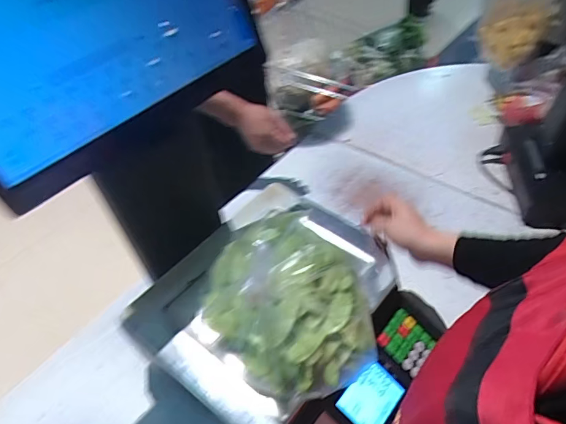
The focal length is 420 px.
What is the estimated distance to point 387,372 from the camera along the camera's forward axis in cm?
56.9

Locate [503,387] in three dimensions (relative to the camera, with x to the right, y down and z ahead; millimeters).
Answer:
(128, 102, 230)

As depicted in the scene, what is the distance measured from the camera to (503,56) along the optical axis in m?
0.991

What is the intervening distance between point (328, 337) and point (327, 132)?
0.713 meters

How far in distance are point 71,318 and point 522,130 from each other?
1.817m

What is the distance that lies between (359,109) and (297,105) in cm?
39.8

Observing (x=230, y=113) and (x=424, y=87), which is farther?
(x=424, y=87)

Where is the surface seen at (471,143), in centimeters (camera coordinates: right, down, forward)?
(44.9, -16.0, 98.4)

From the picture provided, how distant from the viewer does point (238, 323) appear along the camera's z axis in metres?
0.524

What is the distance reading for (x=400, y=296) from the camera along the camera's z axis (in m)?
0.729

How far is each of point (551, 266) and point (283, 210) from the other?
0.474m

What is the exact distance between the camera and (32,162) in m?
0.425

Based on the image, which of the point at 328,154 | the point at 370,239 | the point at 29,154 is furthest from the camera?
the point at 328,154

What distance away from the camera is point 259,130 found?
33.55 inches

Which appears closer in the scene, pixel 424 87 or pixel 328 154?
pixel 328 154

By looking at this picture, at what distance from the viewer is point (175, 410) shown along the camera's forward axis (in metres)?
0.642

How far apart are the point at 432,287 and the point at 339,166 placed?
1.273 feet

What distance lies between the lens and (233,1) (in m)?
0.523

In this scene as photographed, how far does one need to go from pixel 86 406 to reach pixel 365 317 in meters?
0.489

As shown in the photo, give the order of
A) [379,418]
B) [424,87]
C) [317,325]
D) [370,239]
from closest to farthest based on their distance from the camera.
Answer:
[317,325], [379,418], [370,239], [424,87]

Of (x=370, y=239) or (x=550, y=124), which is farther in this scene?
(x=550, y=124)

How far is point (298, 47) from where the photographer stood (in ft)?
4.837

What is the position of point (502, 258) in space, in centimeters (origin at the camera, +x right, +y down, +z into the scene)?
(28.5, 6.1, 52.3)
